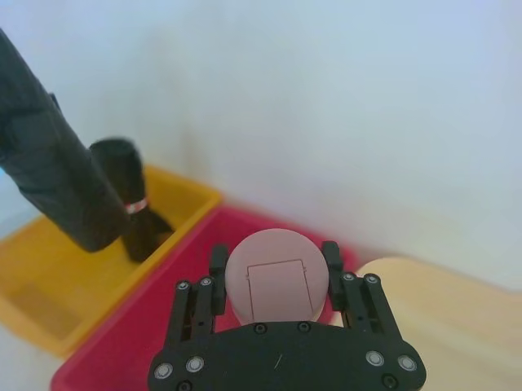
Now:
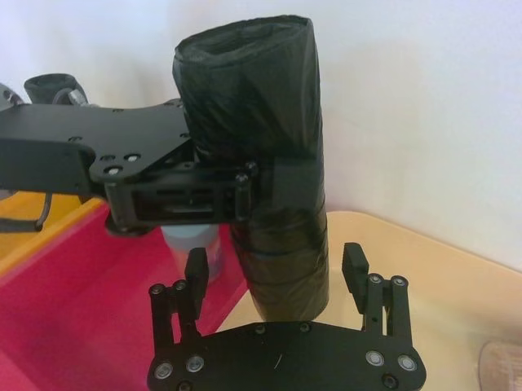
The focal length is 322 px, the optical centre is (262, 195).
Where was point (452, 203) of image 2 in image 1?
[492, 252]
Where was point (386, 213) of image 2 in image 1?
[428, 259]
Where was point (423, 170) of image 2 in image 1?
[467, 225]
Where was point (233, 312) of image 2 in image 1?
hidden
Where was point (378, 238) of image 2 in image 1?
[423, 282]
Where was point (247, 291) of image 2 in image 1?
hidden
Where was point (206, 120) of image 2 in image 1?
moved
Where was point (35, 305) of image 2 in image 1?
[109, 367]
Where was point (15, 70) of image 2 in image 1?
hidden
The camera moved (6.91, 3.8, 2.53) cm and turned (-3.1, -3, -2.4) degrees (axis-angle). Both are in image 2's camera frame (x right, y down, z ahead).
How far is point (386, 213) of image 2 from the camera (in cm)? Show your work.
In image 1: (428, 259)
Lens distortion: small
With the camera's turn undone = (428, 259) rotated by (3.1, 3, 2.4) degrees = (446, 250)
Parallax in x = 446 - 386 = 60 px
Pixels from centre = 446 - 262 = 184 px
Depth = (focal length * move right - pixels from centre * move ahead) / parallax = (322 * 6.91 - 184 * 2.53) / 60 = (2225.02 - 465.52) / 60 = 1759.5 / 60 = 29.3 cm
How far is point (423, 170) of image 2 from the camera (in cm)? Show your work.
In image 1: (467, 225)
Lens distortion: small
With the camera's turn undone = (467, 225) rotated by (3.1, 3, 2.4) degrees = (489, 217)
Parallax in x = 489 - 423 = 66 px
Pixels from centre = 489 - 262 = 227 px
Depth = (focal length * move right - pixels from centre * move ahead) / parallax = (322 * 6.91 - 227 * 2.53) / 66 = (2225.02 - 574.31) / 66 = 1650.71 / 66 = 25.0 cm
